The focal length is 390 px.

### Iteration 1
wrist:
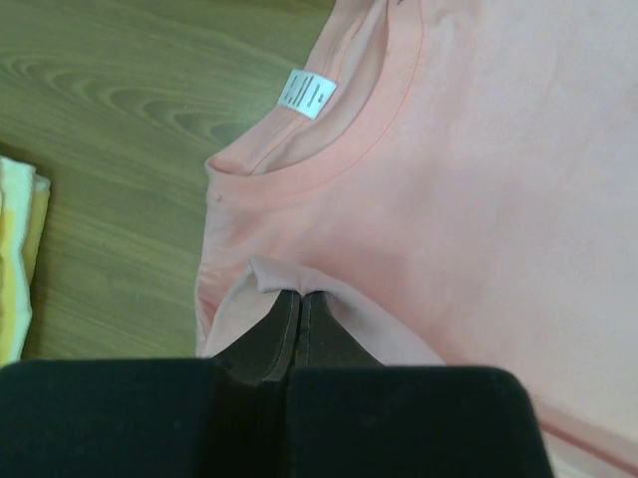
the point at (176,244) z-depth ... 0.285 m
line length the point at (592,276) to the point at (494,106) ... 0.125 m

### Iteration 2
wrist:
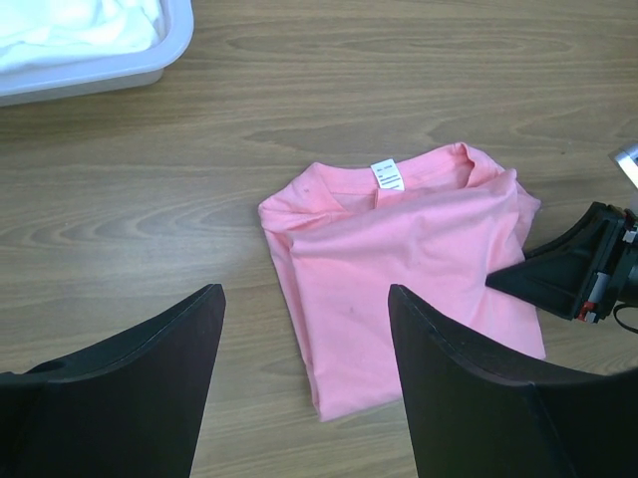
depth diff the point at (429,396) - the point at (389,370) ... -0.264 m
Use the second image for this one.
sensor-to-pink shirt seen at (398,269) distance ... 0.372 m
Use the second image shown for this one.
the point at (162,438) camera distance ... 0.094 m
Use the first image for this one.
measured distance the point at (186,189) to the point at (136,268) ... 0.074 m
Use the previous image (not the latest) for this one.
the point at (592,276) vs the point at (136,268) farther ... the point at (136,268)
